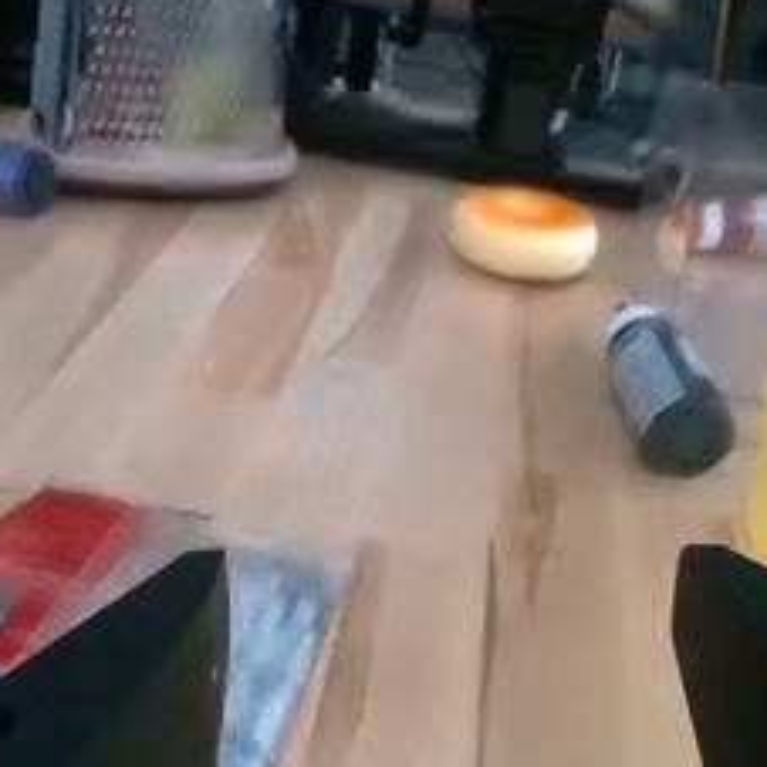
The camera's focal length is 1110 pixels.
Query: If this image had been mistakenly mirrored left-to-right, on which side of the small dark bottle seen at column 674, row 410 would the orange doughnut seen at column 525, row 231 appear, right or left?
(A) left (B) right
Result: B
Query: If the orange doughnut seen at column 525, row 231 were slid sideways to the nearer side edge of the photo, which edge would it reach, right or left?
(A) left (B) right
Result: B
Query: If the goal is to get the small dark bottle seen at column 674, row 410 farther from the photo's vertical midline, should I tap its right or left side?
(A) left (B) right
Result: A
